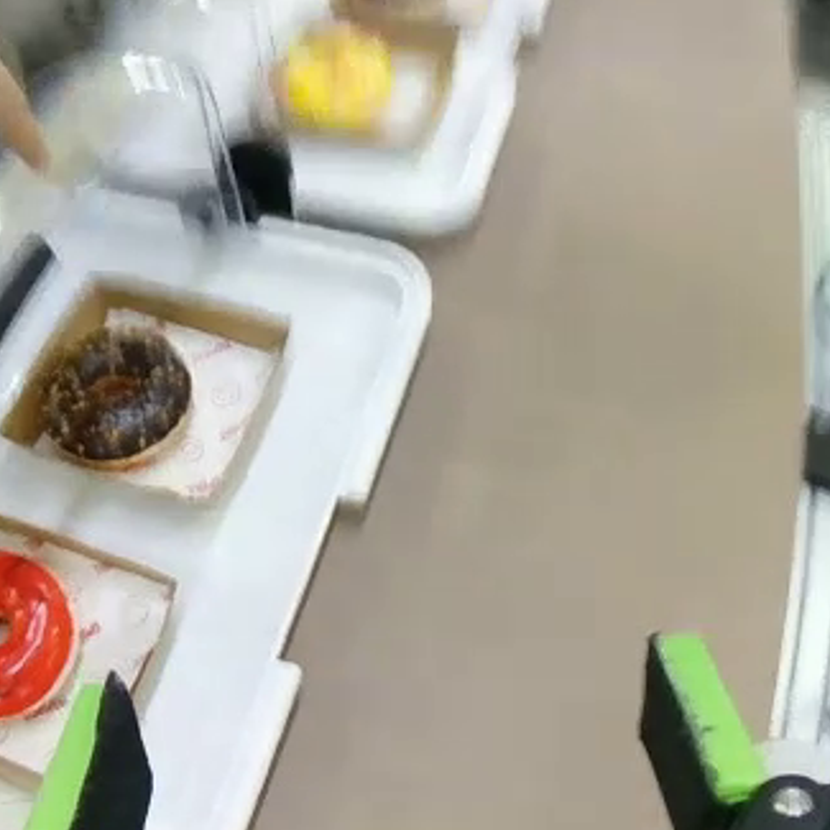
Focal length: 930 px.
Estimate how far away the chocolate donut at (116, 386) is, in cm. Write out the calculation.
Actual span ~ 9.2 cm
Opposite edges: (50, 438), (178, 353)
Span in the image = sqrt((178 - 50)**2 + (438 - 353)**2) = 154 px
Distance = focal length * actual span / span in the image = 930 * 9.2 / 154 = 55.6 cm
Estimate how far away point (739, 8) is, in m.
0.778
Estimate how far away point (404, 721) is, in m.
0.457
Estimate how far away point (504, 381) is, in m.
0.563
